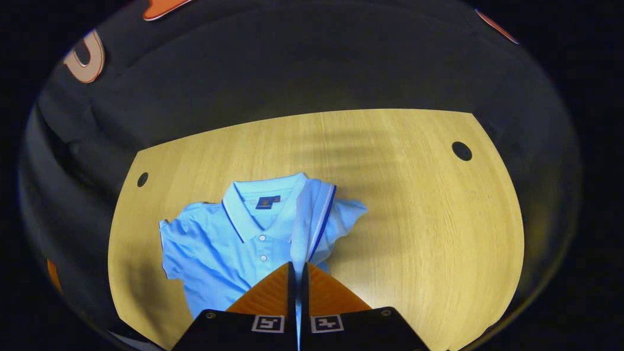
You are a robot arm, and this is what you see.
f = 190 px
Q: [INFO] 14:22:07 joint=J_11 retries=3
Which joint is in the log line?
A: J_11
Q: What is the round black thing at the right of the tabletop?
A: It looks like a round black cable hole in the tabletop.
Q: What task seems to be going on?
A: Folding a polo shirt
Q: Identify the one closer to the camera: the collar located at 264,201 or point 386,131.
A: It looks like the collar located at 264,201 is nearer.
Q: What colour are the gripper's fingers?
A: They are orange and black.
